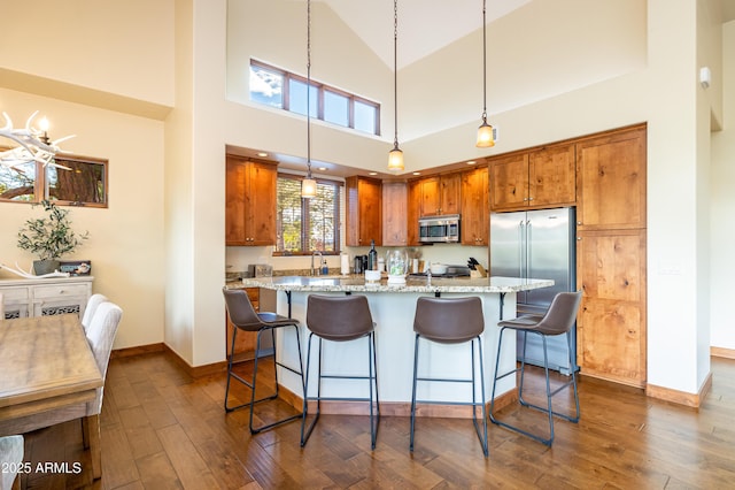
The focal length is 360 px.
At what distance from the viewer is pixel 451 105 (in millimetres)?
5488

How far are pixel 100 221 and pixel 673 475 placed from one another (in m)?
5.65

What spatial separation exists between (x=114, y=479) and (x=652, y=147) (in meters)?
4.71

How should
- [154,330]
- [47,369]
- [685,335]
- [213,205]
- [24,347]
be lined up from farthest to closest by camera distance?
[154,330]
[213,205]
[685,335]
[24,347]
[47,369]

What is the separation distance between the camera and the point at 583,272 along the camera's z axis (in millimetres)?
3660

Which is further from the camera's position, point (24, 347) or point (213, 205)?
point (213, 205)

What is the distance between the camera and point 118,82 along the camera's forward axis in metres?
3.96

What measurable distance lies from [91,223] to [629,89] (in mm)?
5849

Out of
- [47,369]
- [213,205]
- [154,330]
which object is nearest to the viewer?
[47,369]

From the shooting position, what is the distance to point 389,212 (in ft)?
19.5

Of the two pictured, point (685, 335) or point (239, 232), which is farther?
point (239, 232)

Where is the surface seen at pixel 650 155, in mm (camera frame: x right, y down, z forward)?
(2536, -797, 3188)

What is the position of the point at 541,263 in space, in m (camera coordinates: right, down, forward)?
(1.92, 0.21, 3.94)

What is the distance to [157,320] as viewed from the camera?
15.2ft

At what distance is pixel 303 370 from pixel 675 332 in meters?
3.18

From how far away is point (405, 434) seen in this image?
8.31 ft

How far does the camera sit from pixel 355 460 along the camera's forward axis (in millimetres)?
2215

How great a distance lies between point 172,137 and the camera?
4.37 metres

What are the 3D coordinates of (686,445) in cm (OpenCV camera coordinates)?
(213, 134, 237)

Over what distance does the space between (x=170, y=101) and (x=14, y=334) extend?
298cm

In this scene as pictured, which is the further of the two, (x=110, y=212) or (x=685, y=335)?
(x=110, y=212)

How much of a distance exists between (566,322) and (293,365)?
2180 mm

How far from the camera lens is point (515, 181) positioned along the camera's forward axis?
4211 millimetres
